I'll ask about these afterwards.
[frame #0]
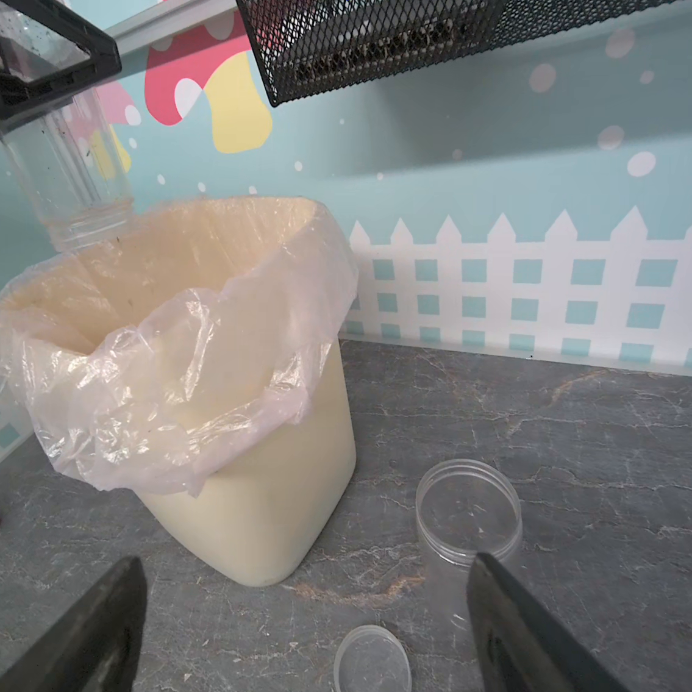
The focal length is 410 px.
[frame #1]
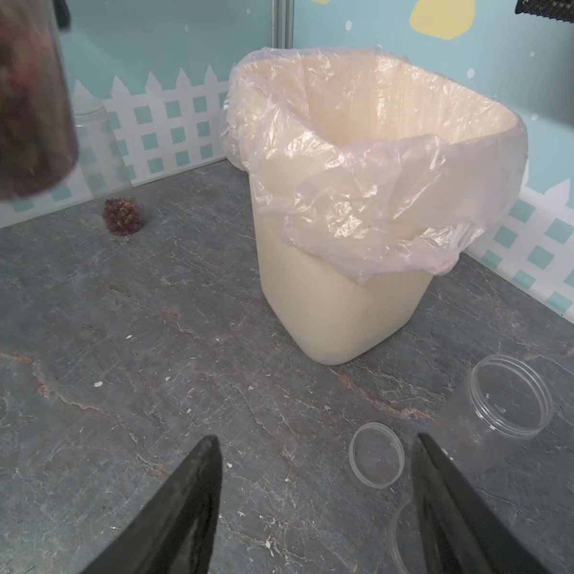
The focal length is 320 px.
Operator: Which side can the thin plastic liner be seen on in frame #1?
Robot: right
